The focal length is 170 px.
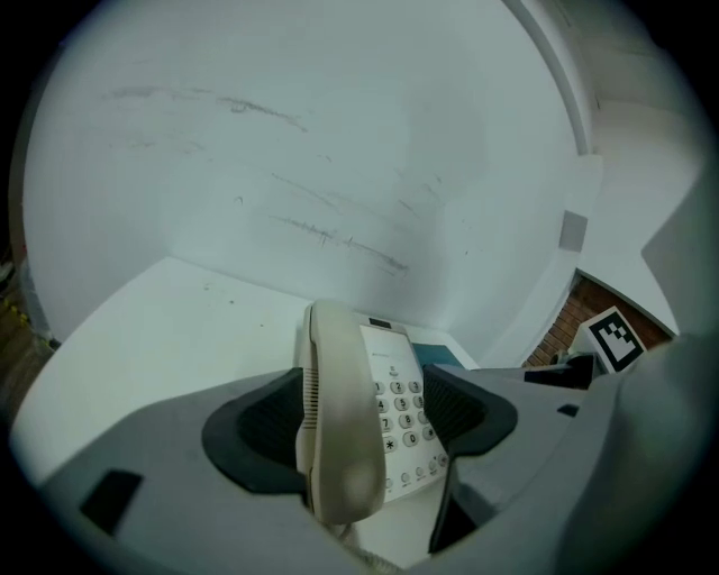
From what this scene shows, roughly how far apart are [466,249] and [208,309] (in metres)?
0.579

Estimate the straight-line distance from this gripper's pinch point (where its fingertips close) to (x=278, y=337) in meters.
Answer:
0.175

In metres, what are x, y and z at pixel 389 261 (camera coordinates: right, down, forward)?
(0.063, -0.057, 0.368)

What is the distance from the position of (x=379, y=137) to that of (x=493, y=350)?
1.249 metres

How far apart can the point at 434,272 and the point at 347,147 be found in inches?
13.61

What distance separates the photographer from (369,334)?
0.708 ft

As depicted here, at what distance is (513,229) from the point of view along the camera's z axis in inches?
17.82

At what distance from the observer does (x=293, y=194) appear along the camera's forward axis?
10.01 inches

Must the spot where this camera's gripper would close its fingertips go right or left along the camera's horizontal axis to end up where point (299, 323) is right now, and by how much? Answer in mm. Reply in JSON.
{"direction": "left", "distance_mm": 111}

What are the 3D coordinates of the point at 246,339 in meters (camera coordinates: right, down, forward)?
(-0.152, 0.071, 0.195)

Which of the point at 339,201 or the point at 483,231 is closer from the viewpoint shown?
the point at 339,201

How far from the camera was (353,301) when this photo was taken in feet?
1.270

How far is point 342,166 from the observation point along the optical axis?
0.835 ft

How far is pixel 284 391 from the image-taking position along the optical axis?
6.4cm

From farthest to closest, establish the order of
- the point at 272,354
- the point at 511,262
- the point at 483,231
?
the point at 511,262 > the point at 483,231 > the point at 272,354

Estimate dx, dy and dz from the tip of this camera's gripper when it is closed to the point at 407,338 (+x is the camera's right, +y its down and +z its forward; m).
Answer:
(0.064, 0.027, 0.140)

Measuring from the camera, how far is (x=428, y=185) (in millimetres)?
311

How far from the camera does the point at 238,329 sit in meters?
0.201

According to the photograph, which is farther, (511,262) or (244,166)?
(511,262)

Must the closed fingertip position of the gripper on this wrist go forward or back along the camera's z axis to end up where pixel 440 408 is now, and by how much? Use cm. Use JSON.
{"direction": "back", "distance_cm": 4.4}

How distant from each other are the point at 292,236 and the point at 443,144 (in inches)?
14.31

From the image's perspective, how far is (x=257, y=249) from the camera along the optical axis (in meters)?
0.276

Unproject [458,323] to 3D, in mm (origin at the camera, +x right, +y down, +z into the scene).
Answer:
(368, 141, 576)

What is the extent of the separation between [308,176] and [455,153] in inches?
12.63

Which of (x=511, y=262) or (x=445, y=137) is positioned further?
(x=511, y=262)

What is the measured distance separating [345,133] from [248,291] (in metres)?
0.323

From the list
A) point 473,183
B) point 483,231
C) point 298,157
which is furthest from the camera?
point 483,231
